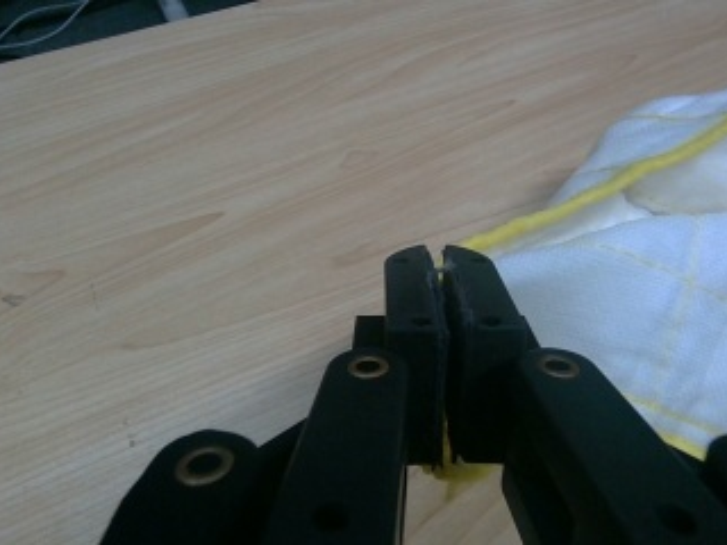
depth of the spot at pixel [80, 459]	173 millimetres
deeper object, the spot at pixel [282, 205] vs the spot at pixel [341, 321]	The spot at pixel [282, 205]
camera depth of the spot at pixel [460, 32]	330 millimetres
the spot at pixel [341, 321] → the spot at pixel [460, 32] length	236 millimetres
